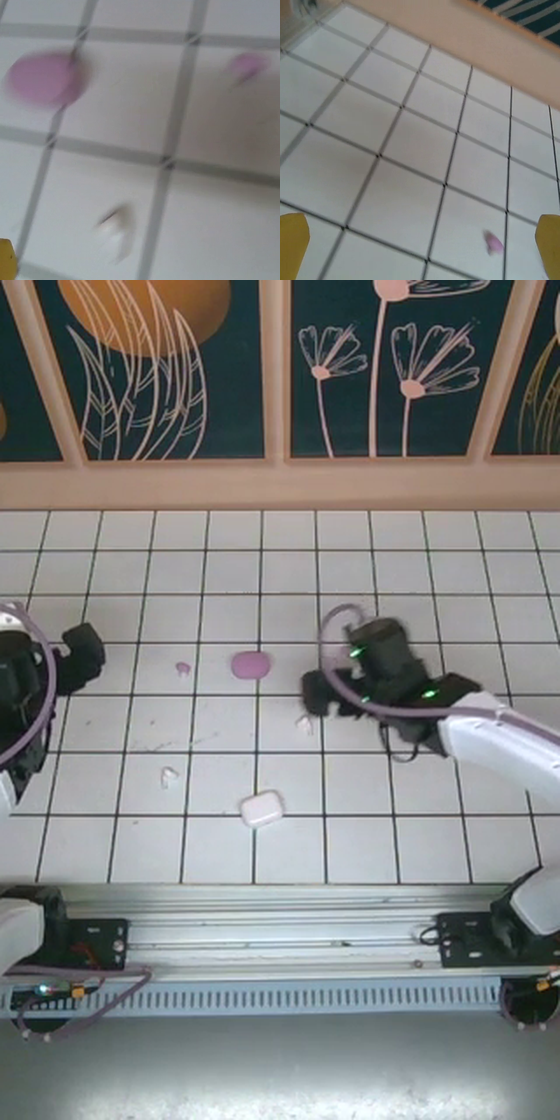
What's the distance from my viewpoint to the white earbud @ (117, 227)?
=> ~20.8 centimeters
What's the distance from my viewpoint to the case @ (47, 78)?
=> ~23.0 centimeters
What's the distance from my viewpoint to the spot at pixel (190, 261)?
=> ~18.8 centimeters
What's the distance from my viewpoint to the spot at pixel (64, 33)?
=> ~26.8 centimeters
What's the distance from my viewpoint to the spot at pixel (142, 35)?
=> ~24.4 centimeters
